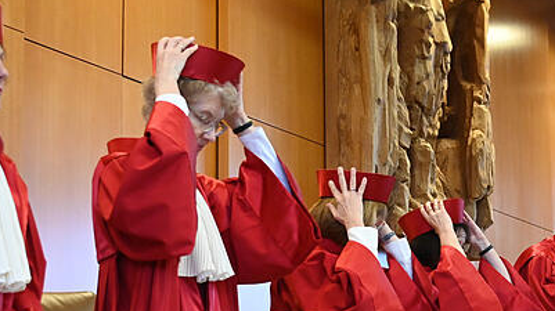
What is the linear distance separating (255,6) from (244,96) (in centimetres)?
45

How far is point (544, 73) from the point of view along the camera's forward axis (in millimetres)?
10086

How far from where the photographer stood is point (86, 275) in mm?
4944

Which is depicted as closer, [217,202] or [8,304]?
[8,304]

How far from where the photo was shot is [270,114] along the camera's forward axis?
6198 millimetres

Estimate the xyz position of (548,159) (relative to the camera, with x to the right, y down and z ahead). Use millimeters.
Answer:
(2007, 31, 9950)

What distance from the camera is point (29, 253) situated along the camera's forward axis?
3014mm

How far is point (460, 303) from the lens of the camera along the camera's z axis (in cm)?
473

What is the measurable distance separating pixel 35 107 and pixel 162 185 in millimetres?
1717

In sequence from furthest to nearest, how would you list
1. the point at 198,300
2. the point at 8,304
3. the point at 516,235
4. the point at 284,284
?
the point at 516,235, the point at 284,284, the point at 198,300, the point at 8,304

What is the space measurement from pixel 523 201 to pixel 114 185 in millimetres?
6296

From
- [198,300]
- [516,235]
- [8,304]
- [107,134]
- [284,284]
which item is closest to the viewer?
[8,304]

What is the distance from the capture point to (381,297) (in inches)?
161

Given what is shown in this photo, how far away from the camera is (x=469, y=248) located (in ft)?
19.6

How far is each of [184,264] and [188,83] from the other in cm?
47

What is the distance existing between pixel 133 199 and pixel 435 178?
13.9ft

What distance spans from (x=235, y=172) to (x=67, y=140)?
102cm

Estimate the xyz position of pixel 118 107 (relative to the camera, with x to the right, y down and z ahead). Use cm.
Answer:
(-62, -19, 525)

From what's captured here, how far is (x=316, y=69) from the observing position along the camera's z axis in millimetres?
6699

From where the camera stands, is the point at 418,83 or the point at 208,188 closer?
the point at 208,188

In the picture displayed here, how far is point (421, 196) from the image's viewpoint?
280 inches

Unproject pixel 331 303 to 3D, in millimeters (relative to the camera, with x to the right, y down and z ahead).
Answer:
(162, 445, 4050)

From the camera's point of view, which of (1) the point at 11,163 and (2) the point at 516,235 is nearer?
(1) the point at 11,163
